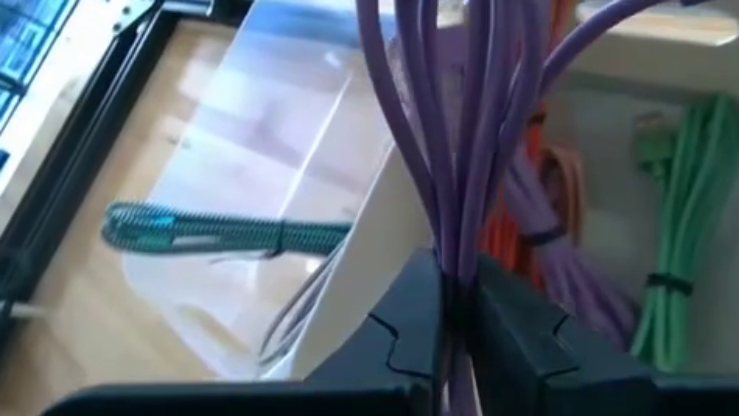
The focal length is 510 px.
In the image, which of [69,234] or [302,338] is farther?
[69,234]

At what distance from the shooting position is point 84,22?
116.28 inches

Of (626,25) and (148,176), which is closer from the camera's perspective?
(626,25)

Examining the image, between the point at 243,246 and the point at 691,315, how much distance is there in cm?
21.2

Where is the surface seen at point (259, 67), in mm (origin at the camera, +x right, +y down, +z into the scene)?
(-89, -115, 416)

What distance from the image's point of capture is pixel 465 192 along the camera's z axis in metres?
0.09

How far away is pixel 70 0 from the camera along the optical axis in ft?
10.21

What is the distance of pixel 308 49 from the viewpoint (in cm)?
38.6

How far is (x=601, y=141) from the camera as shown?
0.23m

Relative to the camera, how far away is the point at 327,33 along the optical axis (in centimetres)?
33.4

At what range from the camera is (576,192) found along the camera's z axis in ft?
0.73

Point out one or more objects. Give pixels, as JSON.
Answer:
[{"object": "coiled purple USB cable", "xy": [433, 89]}, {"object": "teal cable", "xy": [201, 229]}]

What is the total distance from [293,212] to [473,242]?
25.6cm

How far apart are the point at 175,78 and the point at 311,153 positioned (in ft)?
0.71

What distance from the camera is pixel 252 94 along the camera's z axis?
0.41m

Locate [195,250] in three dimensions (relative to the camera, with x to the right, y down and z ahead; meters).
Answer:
(-0.092, 0.022, 0.278)

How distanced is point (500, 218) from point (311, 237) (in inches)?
4.13
